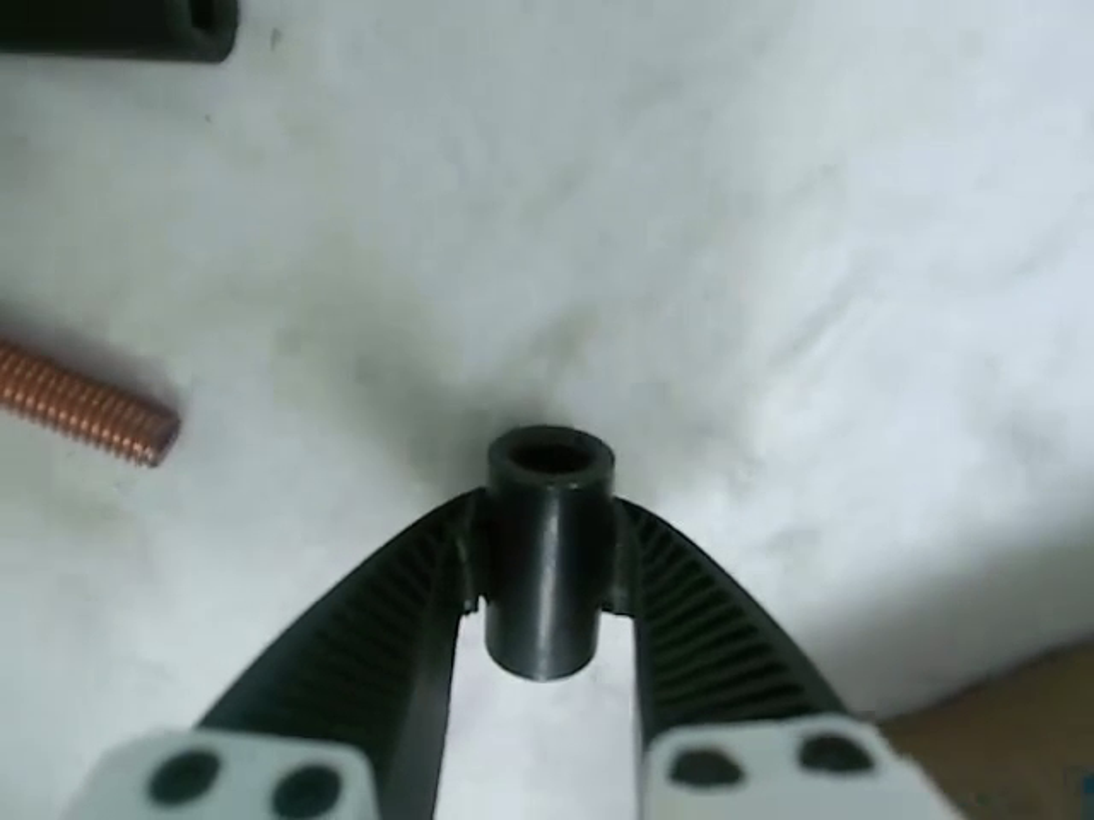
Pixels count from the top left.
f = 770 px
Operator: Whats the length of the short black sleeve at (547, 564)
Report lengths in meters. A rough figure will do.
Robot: I make the short black sleeve at (547, 564) about 0.04 m.
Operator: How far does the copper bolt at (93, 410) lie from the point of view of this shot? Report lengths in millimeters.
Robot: Approximately 110 mm.
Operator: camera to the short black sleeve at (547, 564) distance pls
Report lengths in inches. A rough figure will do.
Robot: It's about 4 in away.
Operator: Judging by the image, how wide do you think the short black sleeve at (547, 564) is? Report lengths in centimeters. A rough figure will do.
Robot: 2 cm or so.
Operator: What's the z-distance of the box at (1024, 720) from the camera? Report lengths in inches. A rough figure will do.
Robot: It's about 5 in away.
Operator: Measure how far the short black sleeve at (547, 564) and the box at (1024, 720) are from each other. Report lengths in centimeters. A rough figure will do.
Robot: ~8 cm
